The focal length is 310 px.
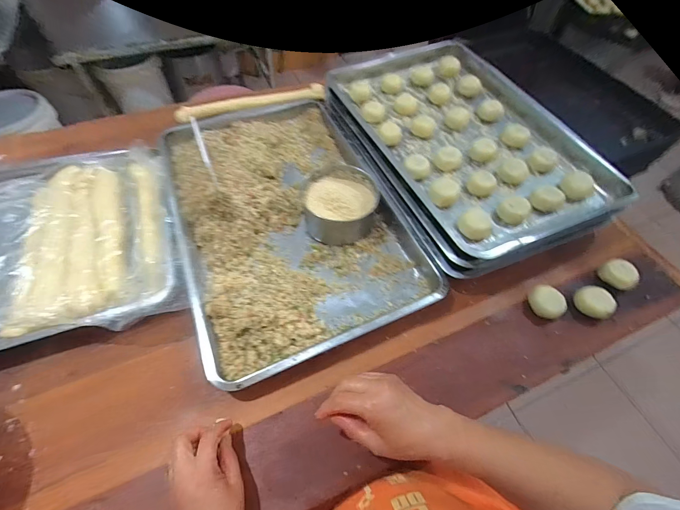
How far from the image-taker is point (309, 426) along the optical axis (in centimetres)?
43.7

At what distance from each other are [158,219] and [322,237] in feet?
0.986

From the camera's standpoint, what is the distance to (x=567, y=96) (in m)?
1.232

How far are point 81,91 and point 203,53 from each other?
609mm

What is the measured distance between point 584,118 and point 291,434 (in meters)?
1.384

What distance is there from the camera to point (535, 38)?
141.0 centimetres

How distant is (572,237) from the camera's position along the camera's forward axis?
1.821 ft

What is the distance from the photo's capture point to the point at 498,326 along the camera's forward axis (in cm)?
52.4

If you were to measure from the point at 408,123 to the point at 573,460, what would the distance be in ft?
2.131

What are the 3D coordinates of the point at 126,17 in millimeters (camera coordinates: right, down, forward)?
(-884, -982, 1291)

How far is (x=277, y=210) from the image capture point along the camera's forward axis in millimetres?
618

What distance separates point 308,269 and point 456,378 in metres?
0.302

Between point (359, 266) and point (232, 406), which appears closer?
point (232, 406)

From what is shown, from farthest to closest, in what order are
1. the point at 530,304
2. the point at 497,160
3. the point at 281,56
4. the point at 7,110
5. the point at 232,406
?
the point at 281,56 > the point at 7,110 > the point at 497,160 > the point at 530,304 > the point at 232,406

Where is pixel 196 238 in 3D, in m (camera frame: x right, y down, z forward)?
(-0.267, -0.030, 0.577)

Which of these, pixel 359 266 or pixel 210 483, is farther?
pixel 359 266

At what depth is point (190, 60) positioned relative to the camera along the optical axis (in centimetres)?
165.3

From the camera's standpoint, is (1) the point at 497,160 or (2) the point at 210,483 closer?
(2) the point at 210,483

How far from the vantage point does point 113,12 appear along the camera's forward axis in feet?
4.108

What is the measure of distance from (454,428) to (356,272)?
0.951 feet

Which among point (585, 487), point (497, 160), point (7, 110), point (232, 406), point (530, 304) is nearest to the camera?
point (585, 487)

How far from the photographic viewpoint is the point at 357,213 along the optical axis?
576mm

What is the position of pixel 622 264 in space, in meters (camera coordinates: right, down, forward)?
(0.481, 0.017, 0.531)
